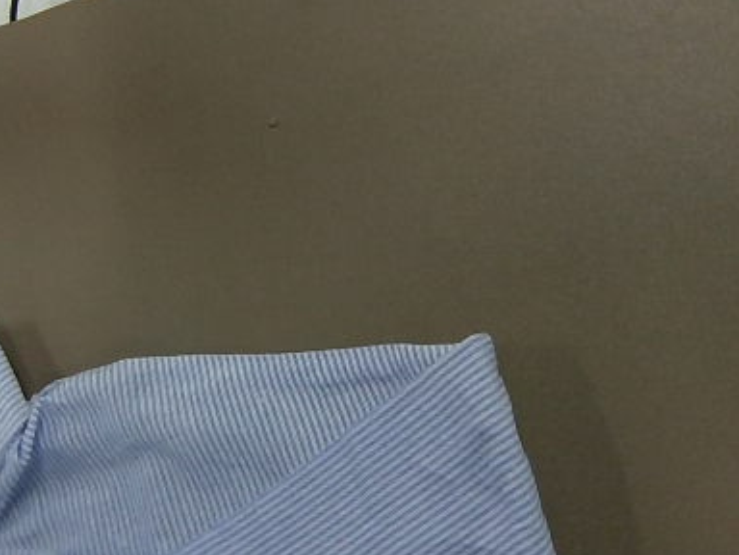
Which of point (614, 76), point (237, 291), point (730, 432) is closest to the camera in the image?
point (730, 432)

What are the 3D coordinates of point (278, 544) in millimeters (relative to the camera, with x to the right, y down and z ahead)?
(-30, 88, 300)

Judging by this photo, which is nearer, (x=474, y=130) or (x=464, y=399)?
(x=464, y=399)

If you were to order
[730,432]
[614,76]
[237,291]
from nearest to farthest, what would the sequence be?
[730,432] → [614,76] → [237,291]

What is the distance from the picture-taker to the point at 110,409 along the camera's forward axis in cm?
32.2

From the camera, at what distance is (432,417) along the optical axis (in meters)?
0.284

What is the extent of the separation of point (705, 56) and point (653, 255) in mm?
67

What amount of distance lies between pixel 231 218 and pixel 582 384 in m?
0.136

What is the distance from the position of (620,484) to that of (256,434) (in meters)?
0.118

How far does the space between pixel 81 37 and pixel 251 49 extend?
7.5 centimetres

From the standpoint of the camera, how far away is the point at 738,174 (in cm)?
27.9

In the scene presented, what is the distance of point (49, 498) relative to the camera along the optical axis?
32.7 cm

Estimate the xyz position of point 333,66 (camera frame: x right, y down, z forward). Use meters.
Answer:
(-0.013, -0.077, 0.321)

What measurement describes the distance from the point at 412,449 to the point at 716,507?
0.092 m

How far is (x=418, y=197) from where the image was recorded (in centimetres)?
30.6

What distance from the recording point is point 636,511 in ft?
0.896

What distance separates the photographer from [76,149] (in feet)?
1.136

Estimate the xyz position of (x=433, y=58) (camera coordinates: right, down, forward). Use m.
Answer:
(0.023, -0.077, 0.311)

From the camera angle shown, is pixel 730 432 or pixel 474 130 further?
pixel 474 130

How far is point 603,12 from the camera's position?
29.7cm

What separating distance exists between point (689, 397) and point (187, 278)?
17.6 cm

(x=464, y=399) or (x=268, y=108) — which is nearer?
(x=464, y=399)

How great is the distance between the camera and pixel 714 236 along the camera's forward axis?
278 mm
